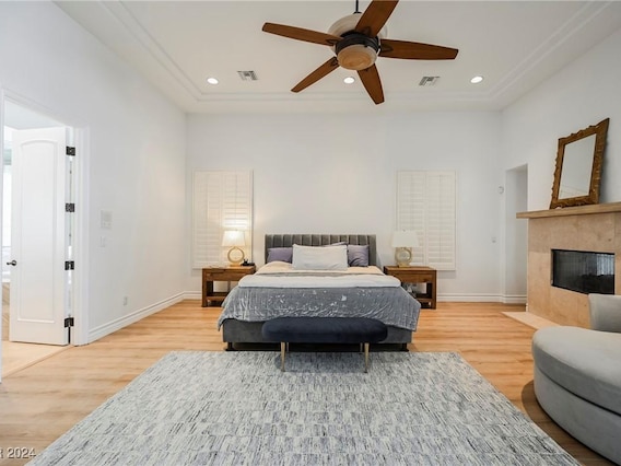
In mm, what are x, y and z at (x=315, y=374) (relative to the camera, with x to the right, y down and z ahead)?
(45, 1187, 2649)

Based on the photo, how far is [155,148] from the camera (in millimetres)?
4790

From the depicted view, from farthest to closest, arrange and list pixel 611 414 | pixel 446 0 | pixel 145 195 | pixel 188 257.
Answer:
1. pixel 188 257
2. pixel 145 195
3. pixel 446 0
4. pixel 611 414

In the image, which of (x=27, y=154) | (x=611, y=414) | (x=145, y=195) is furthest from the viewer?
(x=145, y=195)

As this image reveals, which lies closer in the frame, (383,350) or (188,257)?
(383,350)

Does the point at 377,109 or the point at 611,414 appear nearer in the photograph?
the point at 611,414

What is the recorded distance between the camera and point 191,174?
571cm

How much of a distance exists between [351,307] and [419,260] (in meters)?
2.77

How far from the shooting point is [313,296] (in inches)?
122

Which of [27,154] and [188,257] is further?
[188,257]

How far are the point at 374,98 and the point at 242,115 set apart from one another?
3.00 meters

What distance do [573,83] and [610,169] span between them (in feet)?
4.09

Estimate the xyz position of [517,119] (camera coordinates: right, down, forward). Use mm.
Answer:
(3293, -1797, 4874)

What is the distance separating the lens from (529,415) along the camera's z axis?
206 centimetres

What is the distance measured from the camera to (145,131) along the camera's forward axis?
4.54 meters

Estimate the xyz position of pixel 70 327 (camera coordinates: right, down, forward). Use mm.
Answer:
(-2510, 992, 3424)

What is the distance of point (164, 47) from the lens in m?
3.78

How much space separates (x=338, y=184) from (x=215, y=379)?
3804mm

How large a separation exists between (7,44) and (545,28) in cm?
494

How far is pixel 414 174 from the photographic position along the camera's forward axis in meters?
5.44

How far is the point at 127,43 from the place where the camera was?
3644 millimetres

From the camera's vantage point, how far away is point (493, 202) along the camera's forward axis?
5.35 metres

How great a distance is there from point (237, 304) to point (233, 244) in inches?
86.9
